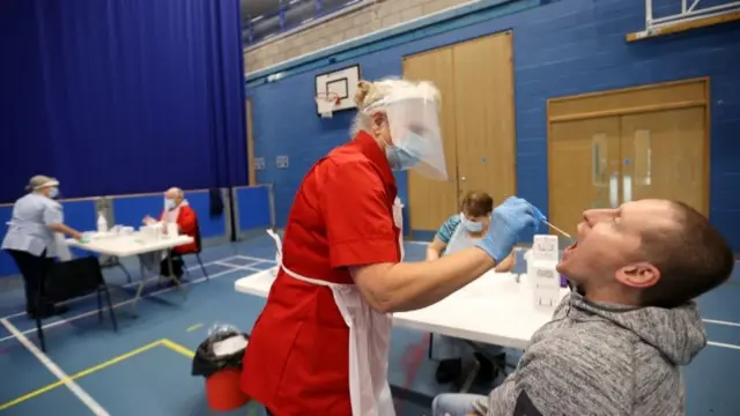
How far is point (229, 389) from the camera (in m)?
1.653
